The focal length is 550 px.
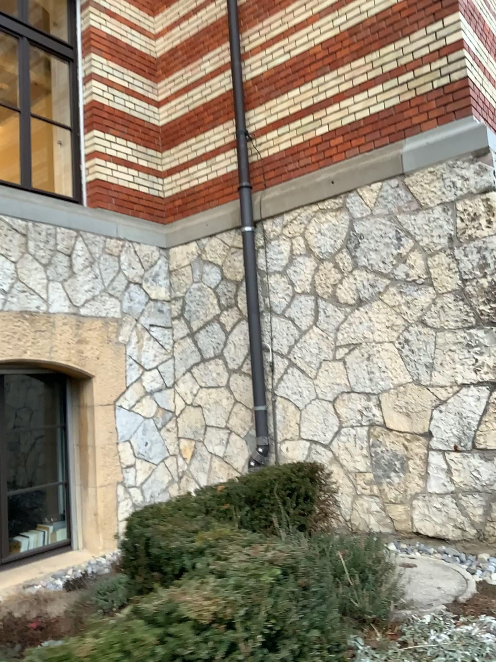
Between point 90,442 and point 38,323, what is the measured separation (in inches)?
44.9

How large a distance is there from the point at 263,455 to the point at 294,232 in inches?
77.4

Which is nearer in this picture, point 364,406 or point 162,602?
point 162,602

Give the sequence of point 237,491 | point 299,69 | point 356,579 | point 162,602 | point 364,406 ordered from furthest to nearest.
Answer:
point 299,69
point 364,406
point 237,491
point 356,579
point 162,602

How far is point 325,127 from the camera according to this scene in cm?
469

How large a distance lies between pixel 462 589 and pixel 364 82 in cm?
371

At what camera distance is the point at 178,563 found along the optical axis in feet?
6.46

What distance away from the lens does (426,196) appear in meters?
3.99

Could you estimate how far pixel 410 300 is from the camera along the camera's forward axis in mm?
4043

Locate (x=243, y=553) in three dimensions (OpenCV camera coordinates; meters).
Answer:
(-0.01, 0.77, 1.85)

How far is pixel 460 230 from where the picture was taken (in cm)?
384

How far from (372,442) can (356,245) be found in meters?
1.52

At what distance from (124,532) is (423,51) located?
392 cm

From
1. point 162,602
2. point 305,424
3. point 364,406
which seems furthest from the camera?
point 305,424

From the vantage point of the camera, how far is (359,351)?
4.29m

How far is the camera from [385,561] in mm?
3074

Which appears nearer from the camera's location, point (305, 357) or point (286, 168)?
point (305, 357)

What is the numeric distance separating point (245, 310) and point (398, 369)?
1.46 meters

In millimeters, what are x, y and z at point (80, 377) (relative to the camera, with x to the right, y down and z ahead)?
(-1474, 475, 4875)

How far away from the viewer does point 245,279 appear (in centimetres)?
491

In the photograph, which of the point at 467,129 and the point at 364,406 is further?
the point at 364,406

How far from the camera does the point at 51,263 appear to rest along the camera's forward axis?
15.4 feet

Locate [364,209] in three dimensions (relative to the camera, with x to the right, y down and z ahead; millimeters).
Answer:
(915, -891, 4301)
